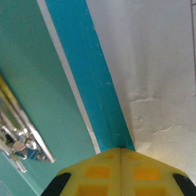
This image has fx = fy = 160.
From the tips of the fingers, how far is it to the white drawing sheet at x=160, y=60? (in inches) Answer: 2.4 inches
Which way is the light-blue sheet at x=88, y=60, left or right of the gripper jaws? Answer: left
